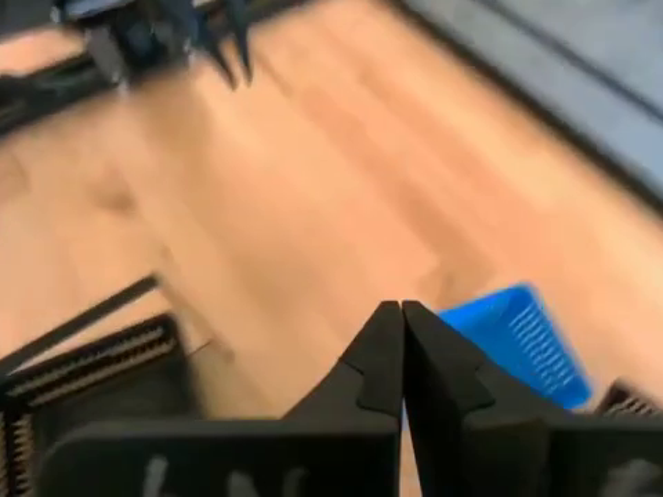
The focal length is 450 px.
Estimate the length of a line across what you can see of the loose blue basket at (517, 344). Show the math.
Actual size ≈ 12.3 cm
Edge pixels: (479, 298), (592, 389)
Apparent size = sqrt((592 - 479)^2 + (389 - 298)^2) = 145 px
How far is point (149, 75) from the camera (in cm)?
63.3
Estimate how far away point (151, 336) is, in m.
0.360
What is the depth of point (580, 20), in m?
2.297
